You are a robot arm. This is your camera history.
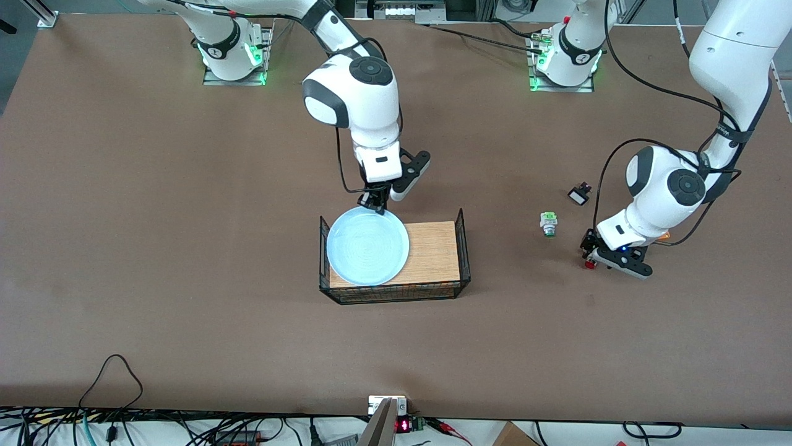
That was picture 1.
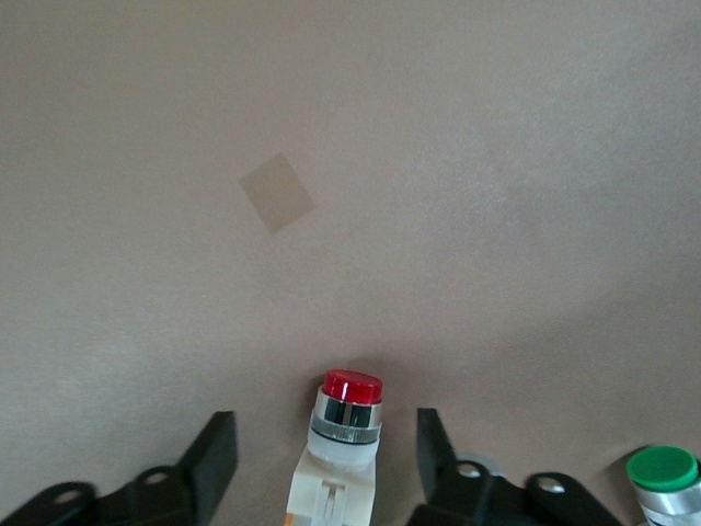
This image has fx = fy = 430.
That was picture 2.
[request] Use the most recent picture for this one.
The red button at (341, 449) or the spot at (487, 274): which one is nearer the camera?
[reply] the red button at (341, 449)
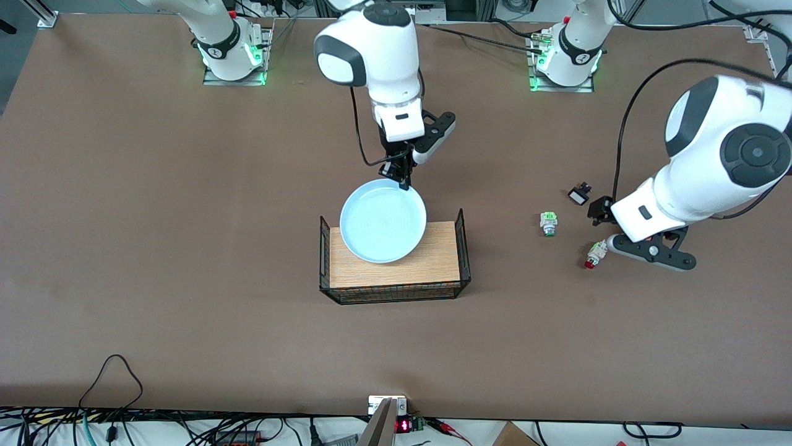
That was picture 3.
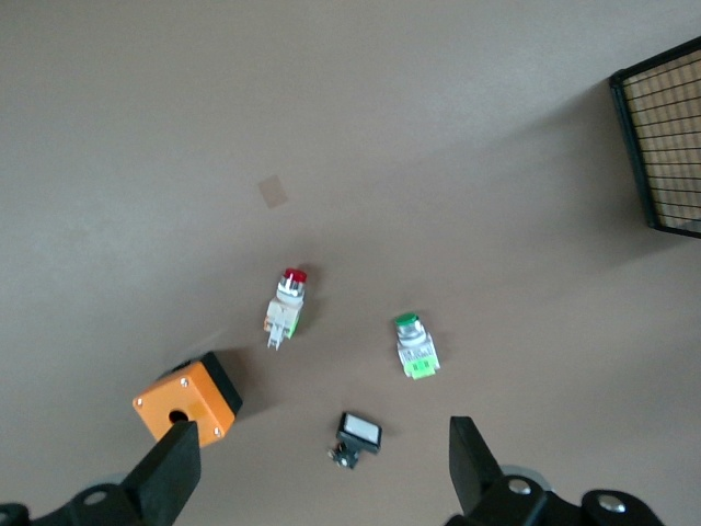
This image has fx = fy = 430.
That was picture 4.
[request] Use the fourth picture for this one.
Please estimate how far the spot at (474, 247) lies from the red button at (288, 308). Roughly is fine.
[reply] roughly 8 inches
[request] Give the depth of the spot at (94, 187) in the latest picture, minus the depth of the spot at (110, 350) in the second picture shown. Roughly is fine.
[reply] 10 inches
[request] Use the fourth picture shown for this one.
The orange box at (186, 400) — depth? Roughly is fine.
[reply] roughly 17 inches
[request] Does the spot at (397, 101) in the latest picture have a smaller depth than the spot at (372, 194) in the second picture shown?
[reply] no
